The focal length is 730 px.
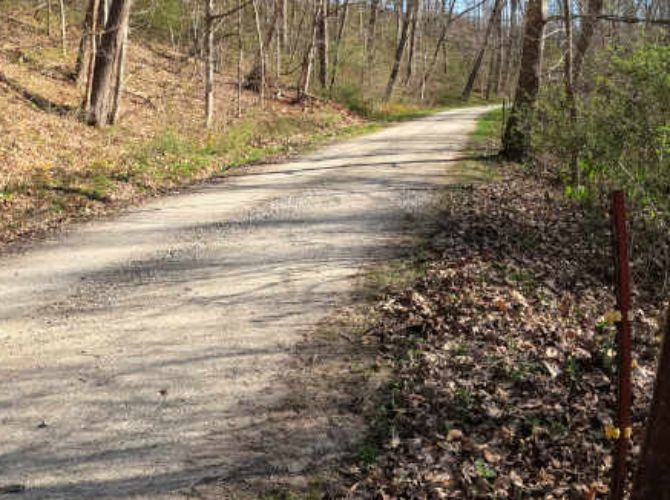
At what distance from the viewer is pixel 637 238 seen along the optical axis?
9111 millimetres

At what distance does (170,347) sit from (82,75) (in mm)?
16356

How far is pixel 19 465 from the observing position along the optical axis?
4.30 m

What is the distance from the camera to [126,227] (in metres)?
10.3

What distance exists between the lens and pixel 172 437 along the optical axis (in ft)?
15.3

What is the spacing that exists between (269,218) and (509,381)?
213 inches

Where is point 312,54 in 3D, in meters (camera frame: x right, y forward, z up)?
(-0.90, 27.58, 7.39)

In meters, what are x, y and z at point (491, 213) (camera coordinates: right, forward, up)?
(2.18, 10.53, 0.51)

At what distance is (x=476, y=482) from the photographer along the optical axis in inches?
173

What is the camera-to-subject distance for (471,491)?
4.30 m

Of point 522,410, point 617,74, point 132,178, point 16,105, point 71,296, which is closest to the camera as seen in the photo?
point 522,410

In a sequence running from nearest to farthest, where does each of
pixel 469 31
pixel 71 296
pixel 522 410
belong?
pixel 522 410, pixel 71 296, pixel 469 31

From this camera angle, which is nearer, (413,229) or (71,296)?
(71,296)

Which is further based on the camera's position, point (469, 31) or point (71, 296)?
point (469, 31)

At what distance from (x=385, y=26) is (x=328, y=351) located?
4781 centimetres

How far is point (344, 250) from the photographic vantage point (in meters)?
8.76

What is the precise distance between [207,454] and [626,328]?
251cm

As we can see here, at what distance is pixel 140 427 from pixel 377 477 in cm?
162

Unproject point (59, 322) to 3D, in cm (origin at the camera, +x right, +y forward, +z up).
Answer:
(-261, 665, -69)

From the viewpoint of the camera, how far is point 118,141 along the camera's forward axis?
1660cm

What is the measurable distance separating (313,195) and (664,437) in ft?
31.5

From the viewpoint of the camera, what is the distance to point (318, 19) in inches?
1110

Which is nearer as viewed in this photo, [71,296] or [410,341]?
[410,341]
